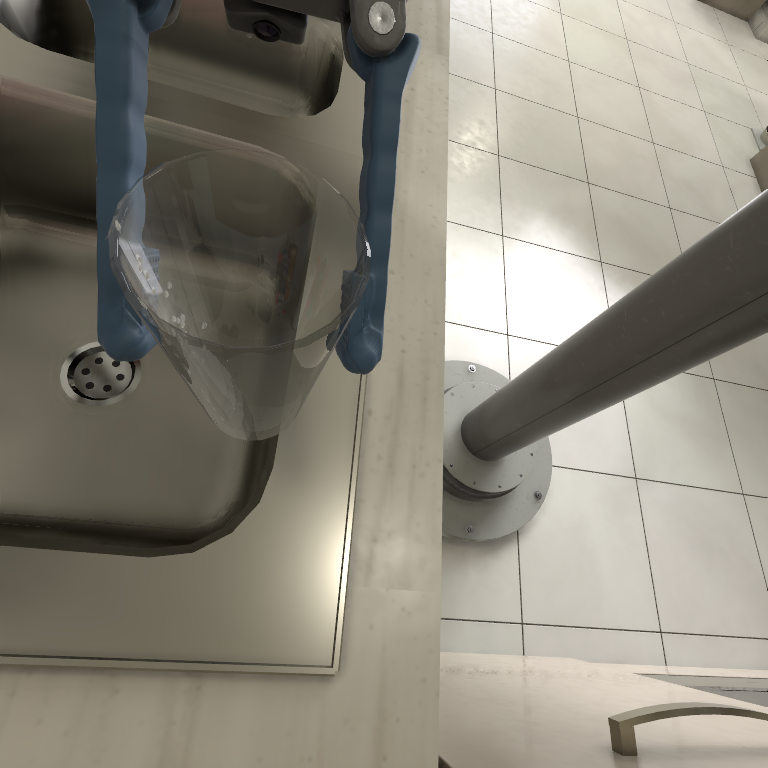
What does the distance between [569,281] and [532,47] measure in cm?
148.8

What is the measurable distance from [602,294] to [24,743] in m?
1.946

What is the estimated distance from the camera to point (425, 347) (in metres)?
0.366

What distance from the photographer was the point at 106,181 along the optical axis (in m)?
0.150

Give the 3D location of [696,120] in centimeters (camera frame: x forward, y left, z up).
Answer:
(252.5, -175.3, 147.8)

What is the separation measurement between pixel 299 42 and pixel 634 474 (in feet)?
5.312

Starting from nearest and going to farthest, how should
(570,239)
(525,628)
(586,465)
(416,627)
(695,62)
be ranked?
1. (416,627)
2. (525,628)
3. (586,465)
4. (570,239)
5. (695,62)

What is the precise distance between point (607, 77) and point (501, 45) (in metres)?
0.641

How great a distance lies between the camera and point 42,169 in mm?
426

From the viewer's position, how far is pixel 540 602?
48.79 inches

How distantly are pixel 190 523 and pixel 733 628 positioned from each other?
66.07 inches

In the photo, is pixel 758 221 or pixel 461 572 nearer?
pixel 758 221

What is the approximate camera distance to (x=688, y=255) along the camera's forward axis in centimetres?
59.8

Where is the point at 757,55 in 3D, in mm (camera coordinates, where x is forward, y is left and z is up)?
(3113, -2583, 2272)

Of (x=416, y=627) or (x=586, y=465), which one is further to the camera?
(x=586, y=465)

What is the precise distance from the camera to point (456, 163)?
6.051 feet

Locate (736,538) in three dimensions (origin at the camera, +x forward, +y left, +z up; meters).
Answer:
(1.498, -1.173, -0.514)

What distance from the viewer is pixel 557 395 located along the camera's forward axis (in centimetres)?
85.0

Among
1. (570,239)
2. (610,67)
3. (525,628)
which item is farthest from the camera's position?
(610,67)

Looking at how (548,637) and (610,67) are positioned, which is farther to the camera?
(610,67)

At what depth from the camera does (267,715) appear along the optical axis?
0.246 metres

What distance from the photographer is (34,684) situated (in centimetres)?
22.6

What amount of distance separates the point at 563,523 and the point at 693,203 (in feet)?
6.005
